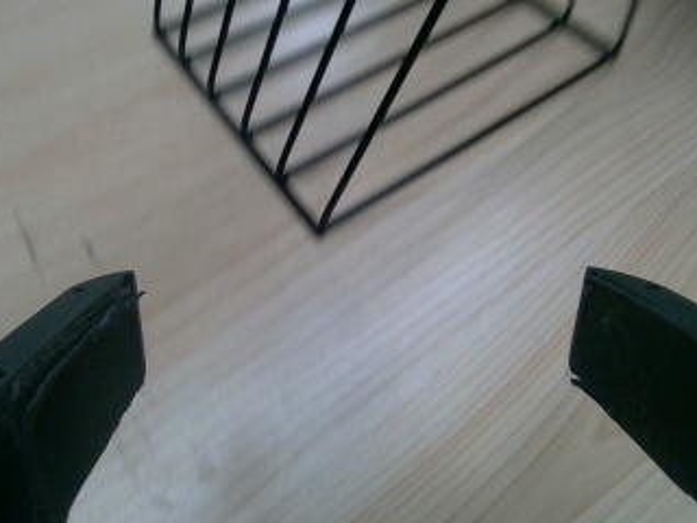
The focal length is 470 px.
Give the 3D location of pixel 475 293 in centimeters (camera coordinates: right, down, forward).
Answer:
(4.9, 1.2, 19.0)

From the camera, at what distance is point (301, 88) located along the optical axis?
0.235 m

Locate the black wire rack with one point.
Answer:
[390,99]

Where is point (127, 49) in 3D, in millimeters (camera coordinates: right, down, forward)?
(-119, -114, 242)

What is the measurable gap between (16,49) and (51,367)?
0.260m

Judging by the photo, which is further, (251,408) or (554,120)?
(554,120)

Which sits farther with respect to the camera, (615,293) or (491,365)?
(491,365)

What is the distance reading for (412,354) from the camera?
176mm

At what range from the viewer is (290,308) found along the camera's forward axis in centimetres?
18.1

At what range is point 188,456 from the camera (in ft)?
0.504

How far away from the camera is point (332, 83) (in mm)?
238

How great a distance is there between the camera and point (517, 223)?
20.6cm

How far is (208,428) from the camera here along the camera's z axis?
15.8 cm

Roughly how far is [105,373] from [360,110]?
188 millimetres

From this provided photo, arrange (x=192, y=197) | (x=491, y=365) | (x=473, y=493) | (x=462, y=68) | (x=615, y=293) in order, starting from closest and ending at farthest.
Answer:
(x=615, y=293) < (x=473, y=493) < (x=491, y=365) < (x=192, y=197) < (x=462, y=68)

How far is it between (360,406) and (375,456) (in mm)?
17

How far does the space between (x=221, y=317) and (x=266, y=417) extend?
4.2cm

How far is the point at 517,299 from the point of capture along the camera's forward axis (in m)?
0.190
